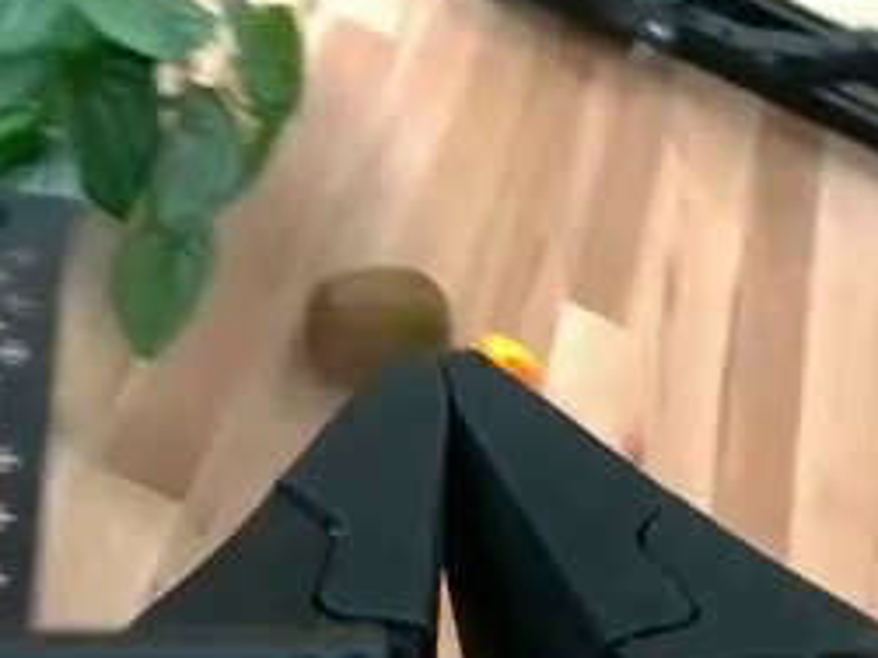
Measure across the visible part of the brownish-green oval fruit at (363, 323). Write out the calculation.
Physical size ≈ 6.1 cm
Endpoints: (310, 347), (438, 291)
Size in the image = √((438 - 310)² + (347 - 291)²) = 140 px
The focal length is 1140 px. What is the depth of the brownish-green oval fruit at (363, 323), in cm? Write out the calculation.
Depth = focal length × physical size / size in the image = 1140 × 6.1 / 140 = 49.7 cm
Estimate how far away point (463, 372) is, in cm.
10.1
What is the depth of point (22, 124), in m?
0.403
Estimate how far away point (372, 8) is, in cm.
63.4
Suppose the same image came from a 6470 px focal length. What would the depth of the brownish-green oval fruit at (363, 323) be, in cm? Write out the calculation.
Depth = focal length × physical size / size in the image = 6470 × 6.1 / 140 = 281.9 cm
